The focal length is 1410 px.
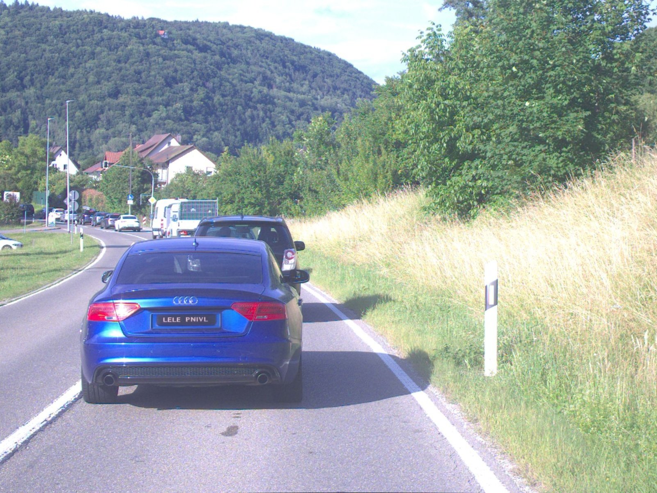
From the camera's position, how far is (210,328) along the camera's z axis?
35.7 feet

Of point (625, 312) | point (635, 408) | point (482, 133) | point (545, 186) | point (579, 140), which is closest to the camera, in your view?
point (635, 408)

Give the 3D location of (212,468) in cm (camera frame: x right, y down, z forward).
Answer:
(-73, 138, 882)

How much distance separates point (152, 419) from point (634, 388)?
3737mm

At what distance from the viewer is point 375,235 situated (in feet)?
135

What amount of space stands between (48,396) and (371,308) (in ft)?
37.9

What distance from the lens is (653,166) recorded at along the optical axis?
2992 cm

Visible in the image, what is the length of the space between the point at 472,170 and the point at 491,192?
1.50 m

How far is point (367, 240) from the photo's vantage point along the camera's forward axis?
41056 millimetres

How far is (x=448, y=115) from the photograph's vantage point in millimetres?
40349

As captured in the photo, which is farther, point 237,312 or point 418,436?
point 237,312

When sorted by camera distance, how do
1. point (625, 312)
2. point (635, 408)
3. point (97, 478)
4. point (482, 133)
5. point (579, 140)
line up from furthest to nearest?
point (482, 133) → point (579, 140) → point (625, 312) → point (635, 408) → point (97, 478)

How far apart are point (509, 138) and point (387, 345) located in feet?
77.6

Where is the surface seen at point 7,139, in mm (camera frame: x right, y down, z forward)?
(-14993, -4973, 65854)

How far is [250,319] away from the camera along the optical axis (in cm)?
1079

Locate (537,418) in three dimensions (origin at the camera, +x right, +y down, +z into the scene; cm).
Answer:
(155, 127, 1043)

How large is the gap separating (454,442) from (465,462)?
2.60ft

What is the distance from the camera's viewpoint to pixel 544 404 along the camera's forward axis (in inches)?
434

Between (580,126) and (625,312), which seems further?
(580,126)

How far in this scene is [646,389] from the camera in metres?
10.1

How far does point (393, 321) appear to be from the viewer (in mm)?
20332

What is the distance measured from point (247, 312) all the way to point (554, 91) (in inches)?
1001

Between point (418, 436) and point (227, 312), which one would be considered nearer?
point (418, 436)
